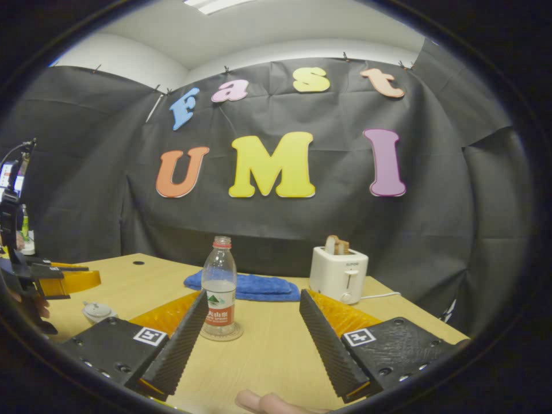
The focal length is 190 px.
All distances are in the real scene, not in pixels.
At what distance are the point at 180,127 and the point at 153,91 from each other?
0.91 m

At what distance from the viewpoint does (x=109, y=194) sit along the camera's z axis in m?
0.90

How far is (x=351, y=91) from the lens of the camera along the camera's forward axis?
0.75 meters

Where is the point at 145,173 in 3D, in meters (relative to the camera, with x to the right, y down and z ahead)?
(-0.876, -0.264, 1.004)

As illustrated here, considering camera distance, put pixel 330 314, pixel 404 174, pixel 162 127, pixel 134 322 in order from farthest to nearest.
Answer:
pixel 162 127 > pixel 404 174 > pixel 330 314 > pixel 134 322

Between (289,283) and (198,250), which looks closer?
(289,283)

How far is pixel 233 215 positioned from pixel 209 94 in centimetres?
102.2

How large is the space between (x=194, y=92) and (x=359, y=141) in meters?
1.27

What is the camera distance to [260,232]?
0.74 meters

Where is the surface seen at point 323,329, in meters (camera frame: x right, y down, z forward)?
(0.030, 0.079, 0.081)

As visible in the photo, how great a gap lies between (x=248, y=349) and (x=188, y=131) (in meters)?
1.23

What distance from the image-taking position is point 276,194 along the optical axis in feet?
2.45

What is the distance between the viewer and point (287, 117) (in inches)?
31.89

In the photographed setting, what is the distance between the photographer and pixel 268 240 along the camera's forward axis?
729mm

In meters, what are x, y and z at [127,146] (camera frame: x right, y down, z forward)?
(-1.141, -0.556, 1.028)

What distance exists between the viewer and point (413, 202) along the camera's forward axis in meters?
0.59

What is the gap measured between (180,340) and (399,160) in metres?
0.84

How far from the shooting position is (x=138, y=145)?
111.5 centimetres

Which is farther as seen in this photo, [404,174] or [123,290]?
[404,174]

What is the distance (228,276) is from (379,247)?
23.61 inches

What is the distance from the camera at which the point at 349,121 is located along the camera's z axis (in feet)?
2.37

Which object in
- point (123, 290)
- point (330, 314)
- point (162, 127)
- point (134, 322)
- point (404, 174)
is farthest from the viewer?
point (162, 127)
